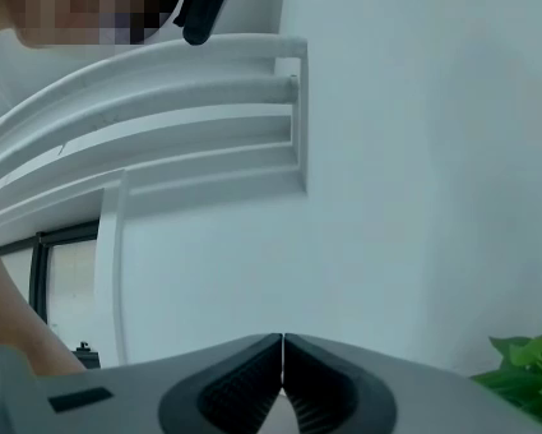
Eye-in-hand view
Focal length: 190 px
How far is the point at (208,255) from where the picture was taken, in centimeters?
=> The depth is 76.3 centimeters.
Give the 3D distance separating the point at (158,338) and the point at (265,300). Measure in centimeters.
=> I get 44.7 centimeters.
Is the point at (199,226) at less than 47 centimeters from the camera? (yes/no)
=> No.
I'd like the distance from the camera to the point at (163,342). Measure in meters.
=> 0.595 meters, roughly.
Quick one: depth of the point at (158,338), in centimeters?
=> That's 60.0 centimeters.
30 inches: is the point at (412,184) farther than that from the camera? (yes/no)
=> No.
